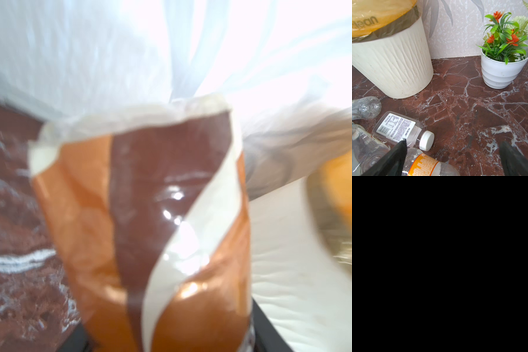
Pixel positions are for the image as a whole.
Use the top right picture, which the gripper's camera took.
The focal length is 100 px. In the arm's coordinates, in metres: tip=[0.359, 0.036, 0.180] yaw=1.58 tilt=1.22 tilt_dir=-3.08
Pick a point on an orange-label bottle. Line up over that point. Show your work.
Orange-label bottle: at (424, 166)
Where the gripper would land: (460, 168)
Error right in the image ≈ -0.064 m
Error up in the image ≈ 0.000 m
Image right, in the arm's axes = (cos(yaw), sin(yaw)) = (cos(1.58), sin(1.58)) = (-0.009, 1.000)
Image up, in the arm's axes = (-sin(yaw), cos(yaw)) = (-1.000, -0.009)
Move = error right × image right + error up × image up = -0.064 × (-0.009, 1.000) + 0.000 × (-1.000, -0.009) = (0.001, -0.064) m
New position = tip + move = (0.359, 0.036) + (0.001, -0.064) = (0.360, -0.028) m
Distance to move = √(0.001² + (-0.064)²) = 0.064 m
Lined up to begin with (within 0.02 m)? 0.064 ≥ 0.02, so no
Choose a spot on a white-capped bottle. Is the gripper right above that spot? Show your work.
White-capped bottle: at (400, 129)
Where the gripper would land: (460, 168)
Error right in the image ≈ -0.146 m
Error up in the image ≈ 0.073 m
Image right, in the arm's axes = (cos(yaw), sin(yaw)) = (cos(1.58), sin(1.58)) = (-0.009, 1.000)
Image up, in the arm's axes = (-sin(yaw), cos(yaw)) = (-1.000, -0.009)
Move = error right × image right + error up × image up = -0.146 × (-0.009, 1.000) + 0.073 × (-1.000, -0.009) = (-0.072, -0.147) m
New position = tip + move = (0.359, 0.036) + (-0.072, -0.147) = (0.287, -0.111) m
Distance to move = √((-0.072)² + (-0.147)²) = 0.164 m
Lined up (within 0.02 m)? 0.164 ≥ 0.02, so no
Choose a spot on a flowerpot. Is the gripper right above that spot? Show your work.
Flowerpot: at (500, 76)
Where the gripper would land: (460, 168)
Error right in the image ≈ 0.130 m
Error up in the image ≈ 0.186 m
Image right, in the arm's axes = (cos(yaw), sin(yaw)) = (cos(1.58), sin(1.58)) = (-0.009, 1.000)
Image up, in the arm's axes = (-sin(yaw), cos(yaw)) = (-1.000, -0.009)
Move = error right × image right + error up × image up = 0.130 × (-0.009, 1.000) + 0.186 × (-1.000, -0.009) = (-0.187, 0.128) m
New position = tip + move = (0.359, 0.036) + (-0.187, 0.128) = (0.172, 0.164) m
Distance to move = √((-0.187)² + 0.128²) = 0.227 m
Lined up (within 0.02 m)? 0.227 ≥ 0.02, so no
